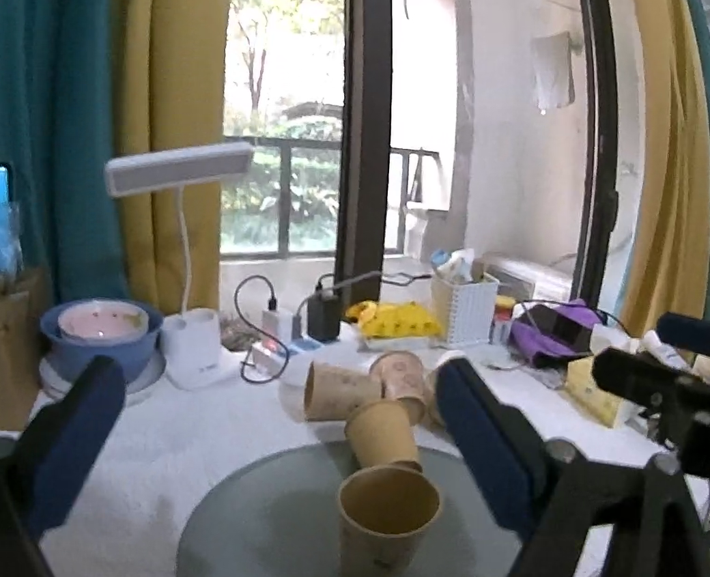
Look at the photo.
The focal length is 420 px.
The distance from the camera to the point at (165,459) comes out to 37.3 centimeters.
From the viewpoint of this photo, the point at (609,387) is 15.1 centimeters away.
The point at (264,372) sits 58.3 centimeters from the camera.
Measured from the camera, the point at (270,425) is 46.7 centimeters away.
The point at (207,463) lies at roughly 38.3 centimeters from the camera.
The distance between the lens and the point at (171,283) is 54.1 centimeters.
